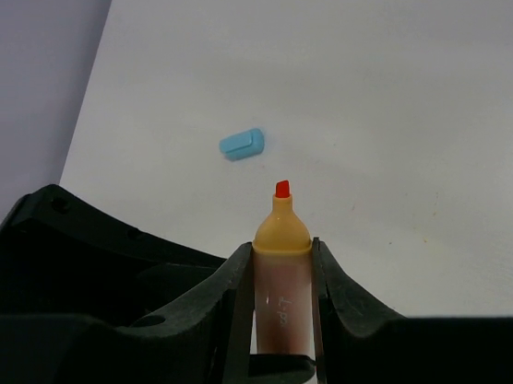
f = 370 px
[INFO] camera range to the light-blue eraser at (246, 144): 35.7cm
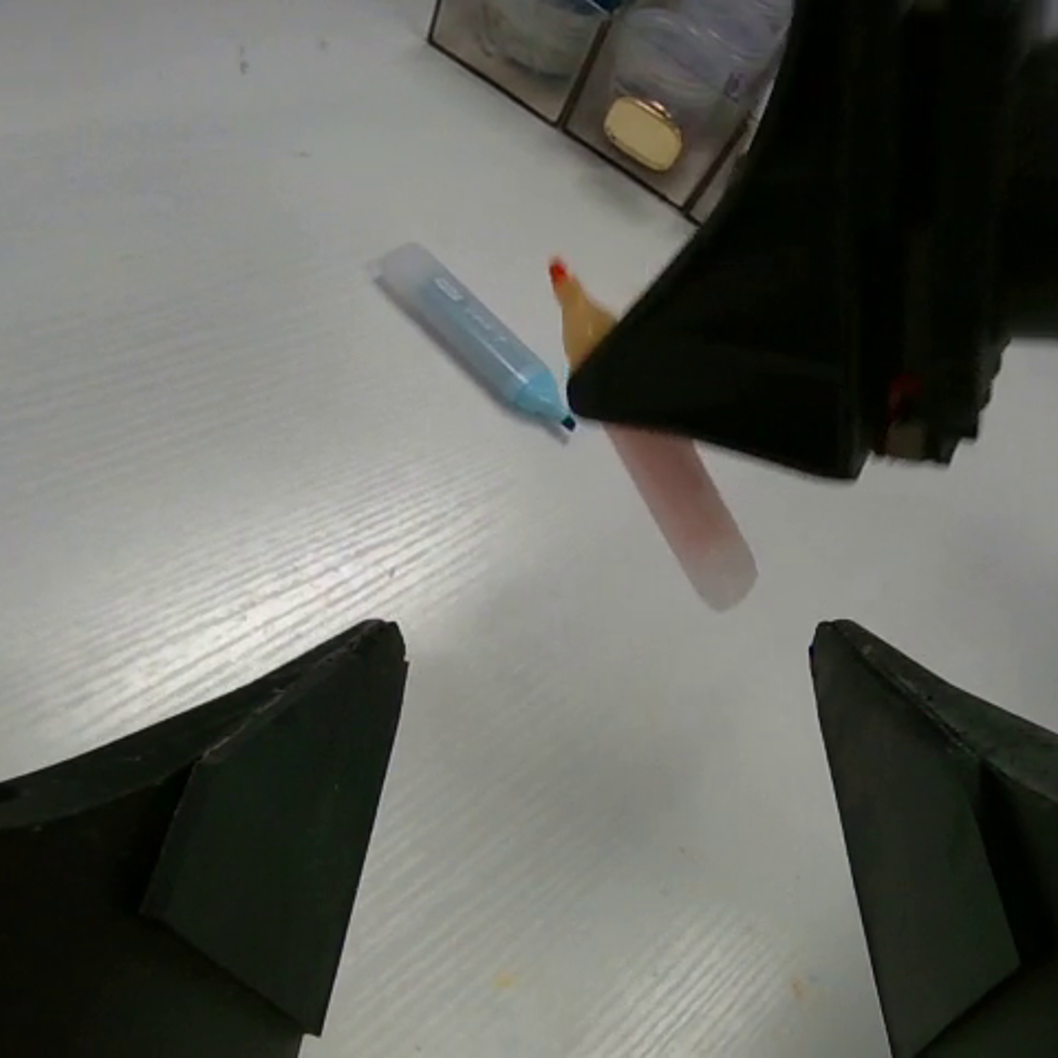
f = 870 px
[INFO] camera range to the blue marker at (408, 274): 34.9cm
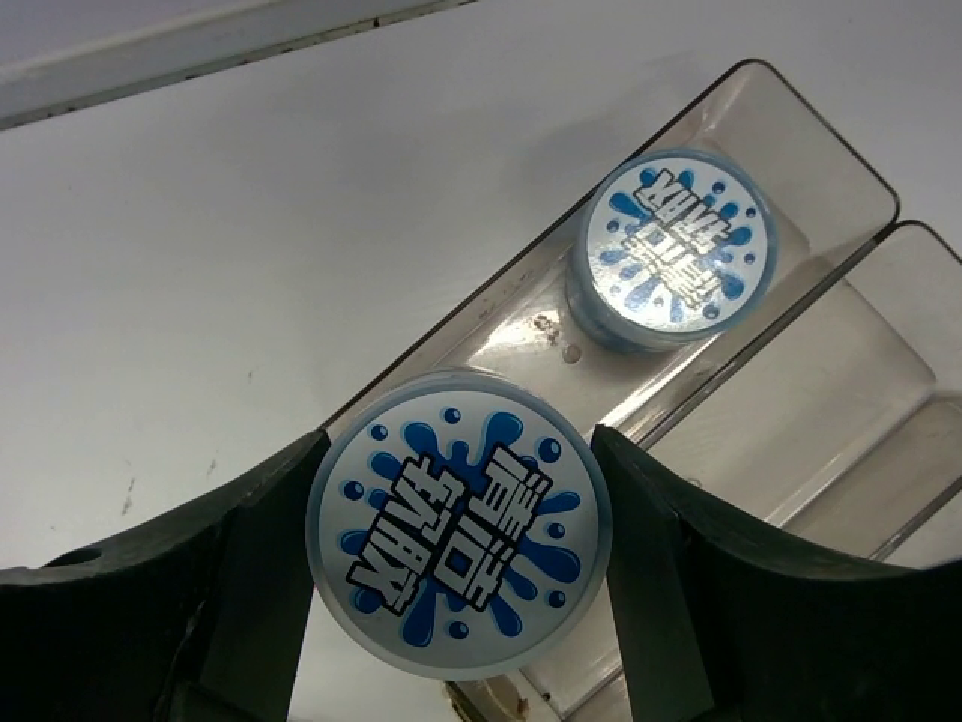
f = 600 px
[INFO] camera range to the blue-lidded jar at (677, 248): 19.4cm
